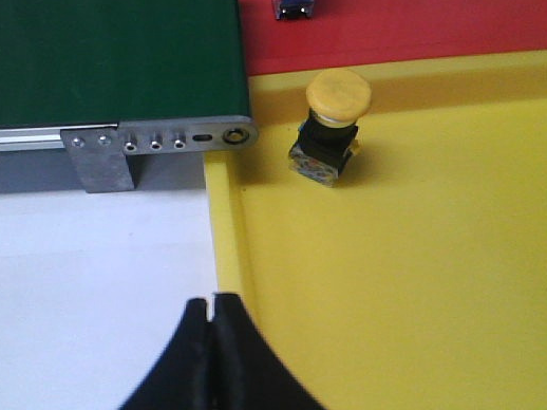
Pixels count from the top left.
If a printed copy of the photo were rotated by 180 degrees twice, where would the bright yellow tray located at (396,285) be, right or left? Right.
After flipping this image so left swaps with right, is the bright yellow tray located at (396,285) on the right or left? Left.
